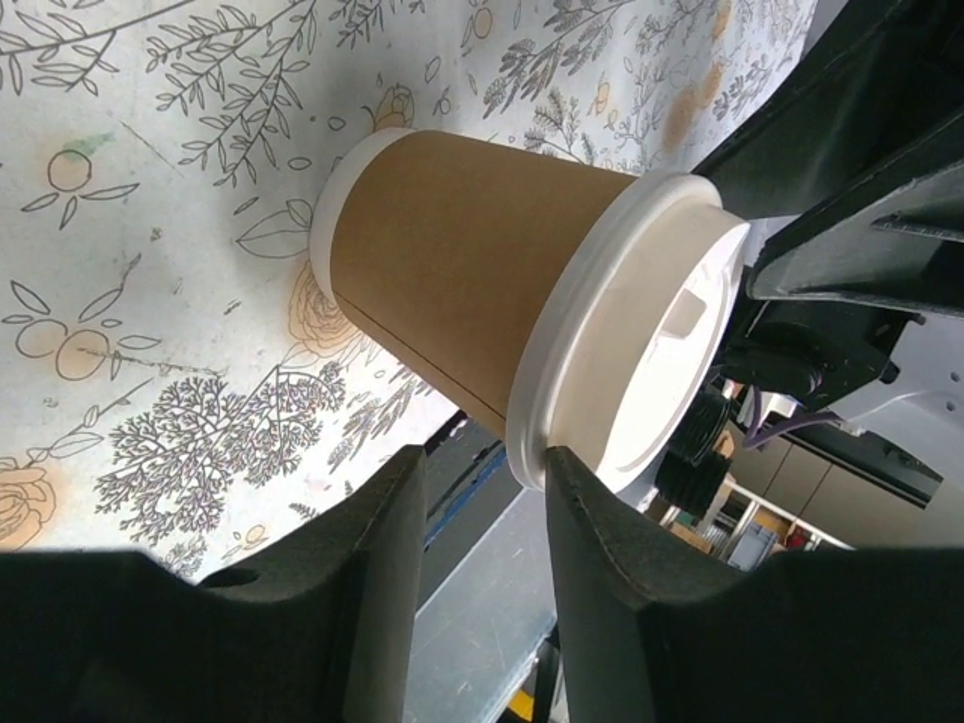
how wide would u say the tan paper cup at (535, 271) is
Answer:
7.0 centimetres
